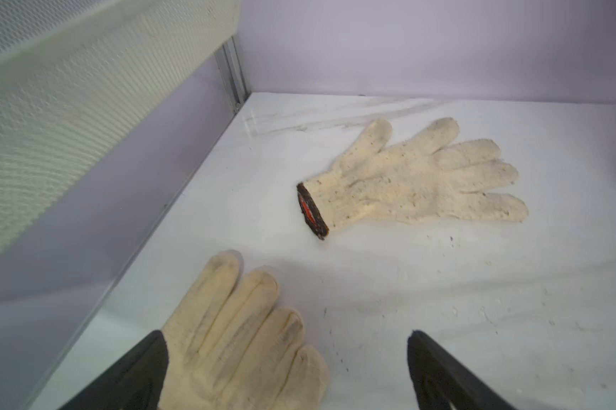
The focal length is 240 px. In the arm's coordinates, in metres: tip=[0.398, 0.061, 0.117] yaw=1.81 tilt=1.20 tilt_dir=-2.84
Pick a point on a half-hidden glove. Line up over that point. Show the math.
Half-hidden glove: at (242, 349)
Where the gripper would land: (309, 381)
Gap right in the picture ≈ -0.048 m
Gap up in the picture ≈ 0.020 m
Picture right, in the arm's axes = (cos(yaw), sin(yaw)) = (cos(1.81), sin(1.81)) = (-0.237, 0.972)
Picture up, in the arm's axes = (-sin(yaw), cos(yaw)) = (-0.972, -0.237)
Move = gap right × picture right + gap up × picture up = -0.048 × (-0.237, 0.972) + 0.020 × (-0.972, -0.237) = (-0.008, -0.051) m
Goal = tip + move = (0.398, 0.061) + (-0.008, -0.051) = (0.390, 0.010) m
Length of the move = √((-0.008)² + (-0.051)²) = 0.052 m
Lined up to begin with (within 0.02 m)? 0.052 ≥ 0.02, so no
